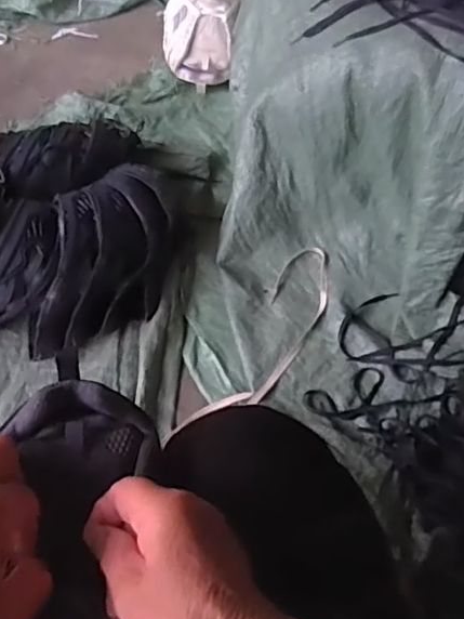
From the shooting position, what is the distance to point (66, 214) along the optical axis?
787mm

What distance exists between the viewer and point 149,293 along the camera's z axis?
86.3cm

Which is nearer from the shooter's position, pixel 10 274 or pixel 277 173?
pixel 10 274

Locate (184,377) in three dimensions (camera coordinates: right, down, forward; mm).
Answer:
(-68, 93, 871)

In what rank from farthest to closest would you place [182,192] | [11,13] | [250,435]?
[11,13] > [182,192] > [250,435]

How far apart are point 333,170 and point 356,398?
0.321 m

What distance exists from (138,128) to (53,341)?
431mm

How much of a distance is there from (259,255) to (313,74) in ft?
0.909

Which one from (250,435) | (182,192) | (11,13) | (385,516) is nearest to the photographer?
(250,435)

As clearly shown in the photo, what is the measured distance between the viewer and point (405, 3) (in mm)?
742

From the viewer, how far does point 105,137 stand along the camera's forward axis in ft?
2.971

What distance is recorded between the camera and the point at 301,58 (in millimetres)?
810

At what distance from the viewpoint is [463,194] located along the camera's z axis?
0.775 metres

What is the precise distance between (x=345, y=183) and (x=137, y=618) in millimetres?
710

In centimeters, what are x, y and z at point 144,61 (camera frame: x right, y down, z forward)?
(-17.2, -48.8, 116.0)

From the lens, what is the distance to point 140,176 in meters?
0.867

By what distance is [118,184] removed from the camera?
0.852 meters

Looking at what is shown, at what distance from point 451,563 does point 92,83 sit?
37.77 inches

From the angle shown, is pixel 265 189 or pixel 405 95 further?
pixel 265 189

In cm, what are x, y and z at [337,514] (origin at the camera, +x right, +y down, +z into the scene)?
(7.2, 14.0, 44.5)

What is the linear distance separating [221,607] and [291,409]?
56.0 cm

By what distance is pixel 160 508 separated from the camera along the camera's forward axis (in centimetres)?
32.0

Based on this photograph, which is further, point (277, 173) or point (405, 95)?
point (277, 173)
